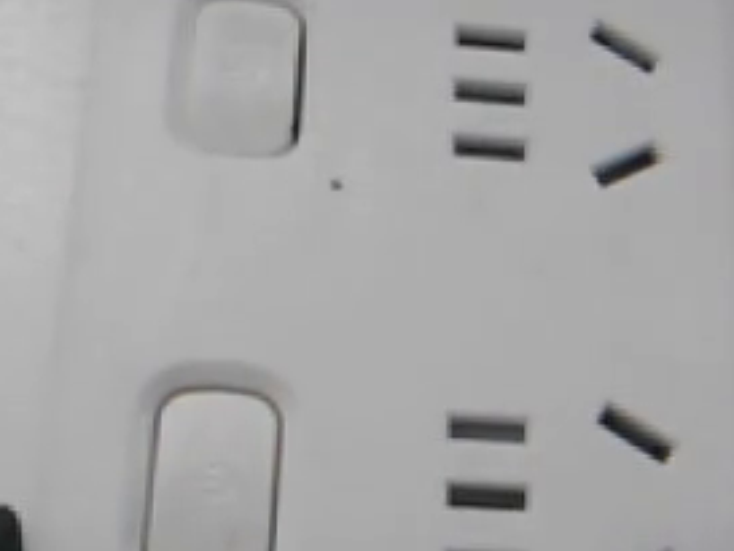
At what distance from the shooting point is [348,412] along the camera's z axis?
119 mm

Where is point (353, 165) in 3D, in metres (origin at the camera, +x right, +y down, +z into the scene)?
(-0.001, -0.011, 0.127)

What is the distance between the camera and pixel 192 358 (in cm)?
12.0

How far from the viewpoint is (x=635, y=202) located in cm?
13.2

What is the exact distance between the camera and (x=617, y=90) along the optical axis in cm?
13.6

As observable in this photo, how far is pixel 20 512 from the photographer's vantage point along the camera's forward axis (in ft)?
0.48

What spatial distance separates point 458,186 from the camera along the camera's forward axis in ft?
0.42

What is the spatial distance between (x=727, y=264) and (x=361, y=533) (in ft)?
0.15

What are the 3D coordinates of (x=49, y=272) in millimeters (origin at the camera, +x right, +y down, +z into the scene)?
(-37, 0, 156)

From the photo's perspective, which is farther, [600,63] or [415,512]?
[600,63]

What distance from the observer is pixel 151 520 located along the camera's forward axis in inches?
4.51

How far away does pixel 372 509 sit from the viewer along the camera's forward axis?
0.12 metres

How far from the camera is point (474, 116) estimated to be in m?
0.13

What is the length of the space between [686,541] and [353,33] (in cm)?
5.9

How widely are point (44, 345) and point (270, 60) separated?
46mm

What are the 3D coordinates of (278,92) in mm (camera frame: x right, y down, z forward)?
(-9, -18, 129)

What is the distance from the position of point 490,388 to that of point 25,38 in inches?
3.17
